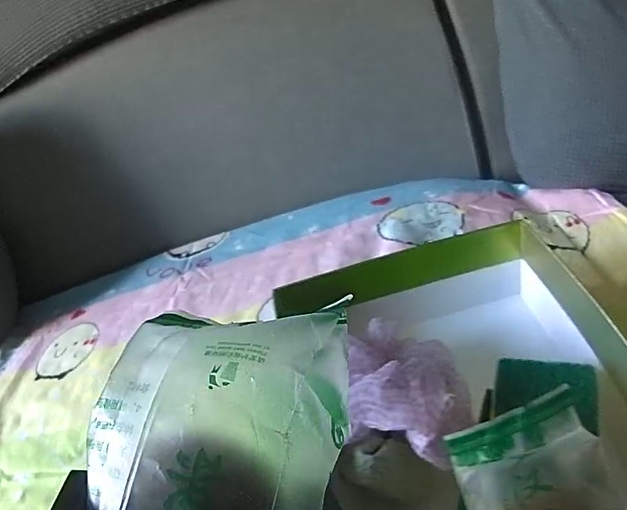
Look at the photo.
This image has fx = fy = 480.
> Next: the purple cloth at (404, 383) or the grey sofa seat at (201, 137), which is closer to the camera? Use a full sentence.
Of the purple cloth at (404, 383) and the grey sofa seat at (201, 137), nearest the camera position is the purple cloth.
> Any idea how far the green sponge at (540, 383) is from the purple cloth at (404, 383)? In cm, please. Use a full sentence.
Taking depth into account, the green sponge at (540, 383) and the purple cloth at (404, 383) are 8.4 cm apart.
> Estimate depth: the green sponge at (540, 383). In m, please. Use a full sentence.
Measured from the camera, the green sponge at (540, 383) is 0.239 m away.
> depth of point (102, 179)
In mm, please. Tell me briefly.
The camera sees point (102, 179) at a depth of 644 mm.
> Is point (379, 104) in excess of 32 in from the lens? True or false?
False
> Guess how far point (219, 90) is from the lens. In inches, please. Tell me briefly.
The distance between the lens and point (219, 90) is 24.3 in.
